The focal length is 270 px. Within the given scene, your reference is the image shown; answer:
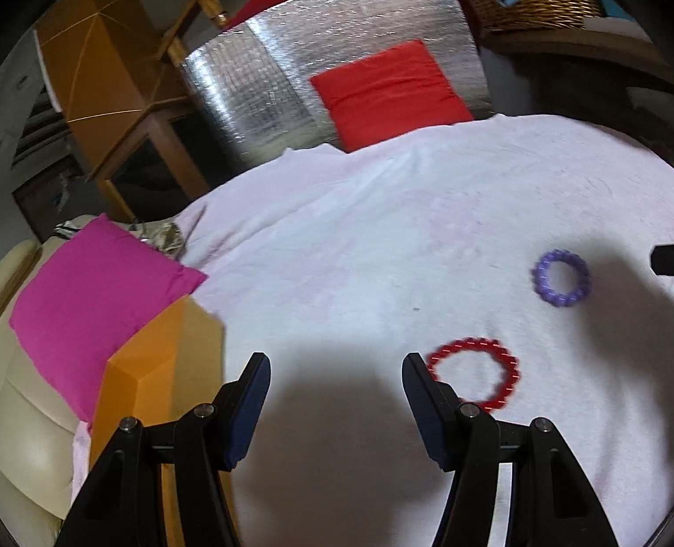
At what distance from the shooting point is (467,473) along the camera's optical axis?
0.047 metres

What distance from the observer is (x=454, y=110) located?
622mm

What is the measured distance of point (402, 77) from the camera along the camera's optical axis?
2.120 ft

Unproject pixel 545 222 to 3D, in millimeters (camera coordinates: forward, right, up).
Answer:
(213, 213, 56)

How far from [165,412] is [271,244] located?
30.7 cm

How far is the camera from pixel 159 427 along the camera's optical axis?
0.064 meters

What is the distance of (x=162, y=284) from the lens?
0.422m

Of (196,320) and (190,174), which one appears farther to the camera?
(190,174)

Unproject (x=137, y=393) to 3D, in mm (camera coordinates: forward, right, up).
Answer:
(289, -297, -172)

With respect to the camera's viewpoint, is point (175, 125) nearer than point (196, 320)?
No

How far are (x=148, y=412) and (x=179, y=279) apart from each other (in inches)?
10.41

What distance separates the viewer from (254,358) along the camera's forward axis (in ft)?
0.354

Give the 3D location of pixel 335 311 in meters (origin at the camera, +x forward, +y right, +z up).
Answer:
(0.255, -0.002, -0.036)

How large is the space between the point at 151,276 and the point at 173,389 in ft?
1.132

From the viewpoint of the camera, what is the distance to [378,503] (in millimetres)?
115

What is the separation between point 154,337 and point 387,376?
283mm

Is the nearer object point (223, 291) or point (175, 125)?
point (223, 291)

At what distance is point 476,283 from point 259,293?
253mm

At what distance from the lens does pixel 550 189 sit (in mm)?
243

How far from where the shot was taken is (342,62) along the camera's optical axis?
2.334 feet

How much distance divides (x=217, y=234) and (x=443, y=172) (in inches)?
18.10

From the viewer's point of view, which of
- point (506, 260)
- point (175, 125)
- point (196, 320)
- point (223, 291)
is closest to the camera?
point (506, 260)

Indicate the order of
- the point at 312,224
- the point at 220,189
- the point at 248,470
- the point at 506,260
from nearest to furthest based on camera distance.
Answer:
the point at 248,470, the point at 506,260, the point at 312,224, the point at 220,189
